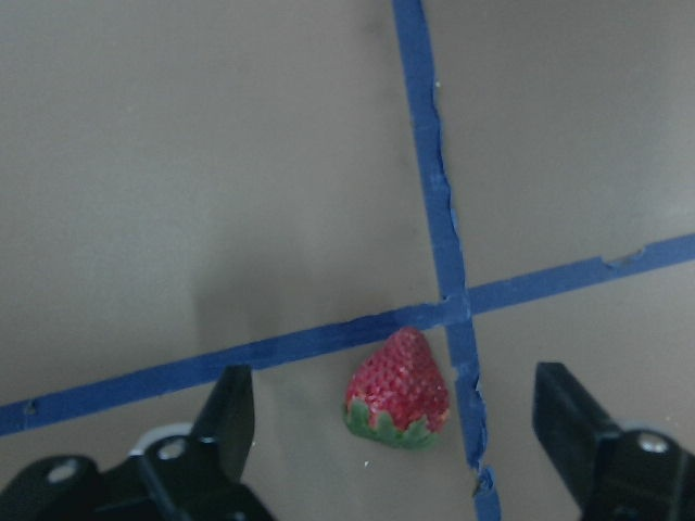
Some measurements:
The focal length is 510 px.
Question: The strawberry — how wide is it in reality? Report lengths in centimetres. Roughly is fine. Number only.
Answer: 3

